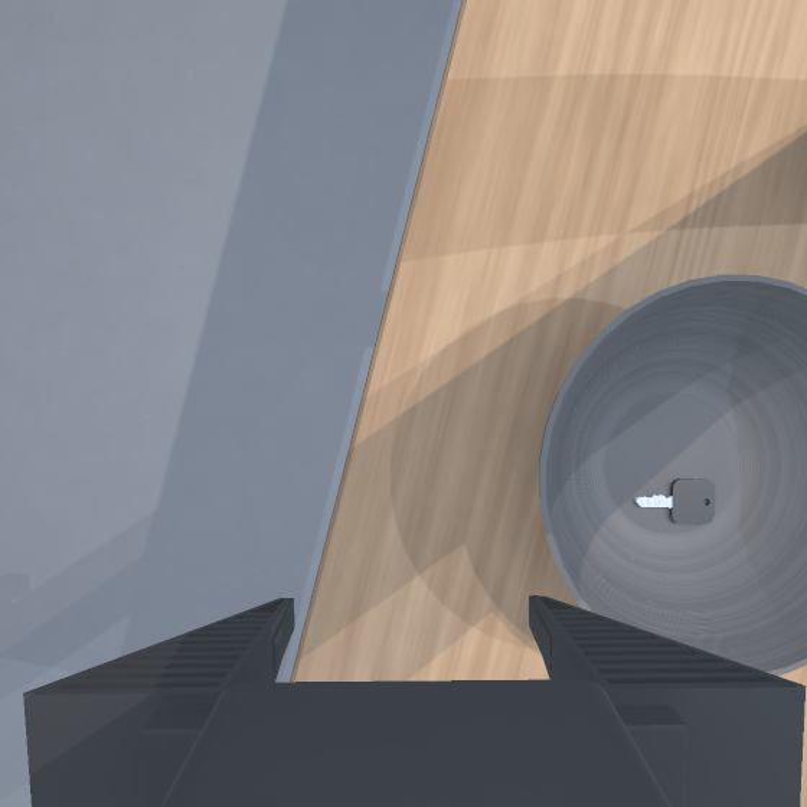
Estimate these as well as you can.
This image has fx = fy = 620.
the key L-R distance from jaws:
15 centimetres to the right
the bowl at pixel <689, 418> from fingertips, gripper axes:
16 centimetres to the right; 3 centimetres up; 19 centimetres forward
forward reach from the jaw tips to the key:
18 centimetres
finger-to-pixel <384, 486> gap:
17 centimetres
